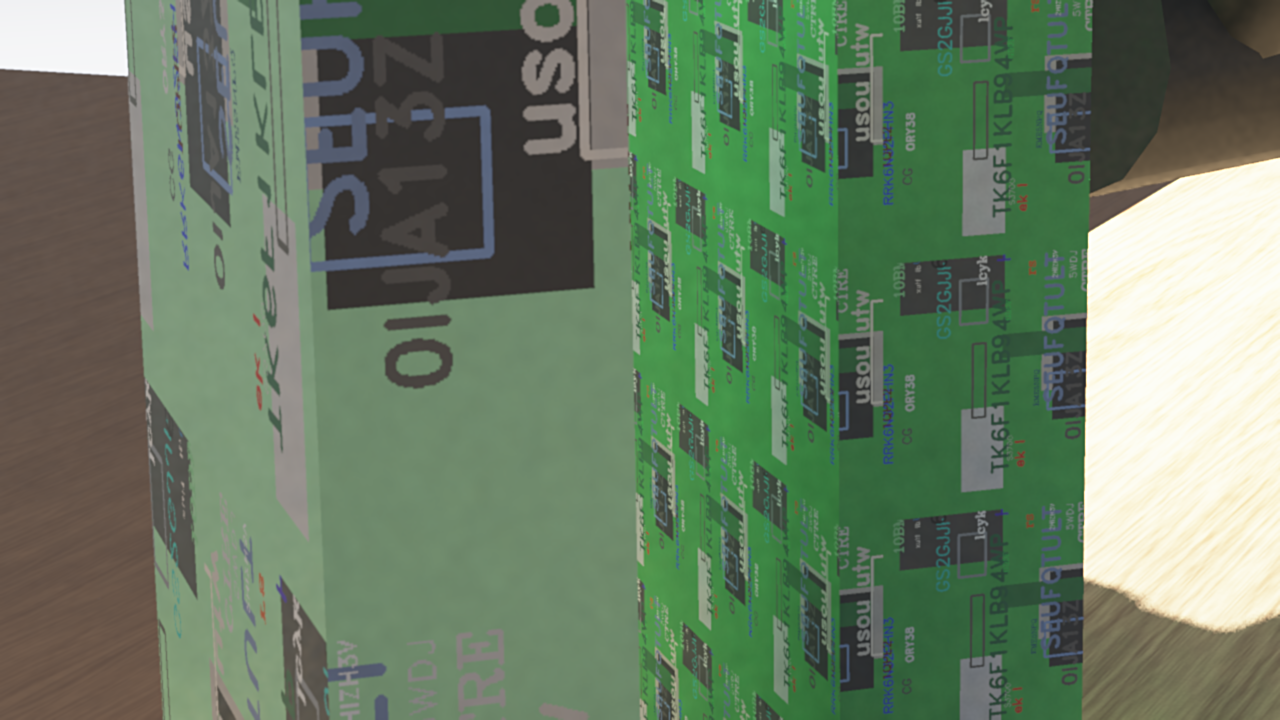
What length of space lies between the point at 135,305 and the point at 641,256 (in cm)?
364.2

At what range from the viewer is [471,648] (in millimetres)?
536

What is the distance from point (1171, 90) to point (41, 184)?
14.796ft

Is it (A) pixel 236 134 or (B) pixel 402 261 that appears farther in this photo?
(A) pixel 236 134

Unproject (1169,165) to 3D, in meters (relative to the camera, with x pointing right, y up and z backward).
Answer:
(0.143, 0.053, -0.887)

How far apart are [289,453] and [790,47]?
0.161 m

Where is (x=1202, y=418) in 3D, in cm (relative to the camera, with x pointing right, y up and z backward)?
(19.2, -2.0, -111.7)

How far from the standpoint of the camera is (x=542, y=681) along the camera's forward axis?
1.776 feet

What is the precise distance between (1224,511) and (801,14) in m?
0.406

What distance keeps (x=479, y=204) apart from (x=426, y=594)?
65mm

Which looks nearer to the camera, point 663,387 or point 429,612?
point 429,612

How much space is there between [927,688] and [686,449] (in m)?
0.106

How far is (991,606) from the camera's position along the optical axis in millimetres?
665

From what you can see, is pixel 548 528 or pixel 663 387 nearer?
pixel 548 528

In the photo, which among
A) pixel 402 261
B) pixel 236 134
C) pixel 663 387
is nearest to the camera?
pixel 402 261

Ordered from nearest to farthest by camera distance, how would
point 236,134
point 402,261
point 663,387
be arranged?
point 402,261 → point 236,134 → point 663,387

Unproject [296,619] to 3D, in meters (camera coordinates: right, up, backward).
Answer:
(-0.058, -0.044, -0.553)

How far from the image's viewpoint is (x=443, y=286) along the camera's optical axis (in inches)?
20.52

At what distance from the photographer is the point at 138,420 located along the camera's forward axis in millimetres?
3755

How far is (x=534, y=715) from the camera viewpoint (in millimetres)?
542

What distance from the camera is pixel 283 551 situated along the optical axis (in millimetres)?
560

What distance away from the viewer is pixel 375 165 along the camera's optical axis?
0.514 metres

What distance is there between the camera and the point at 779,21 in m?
0.660
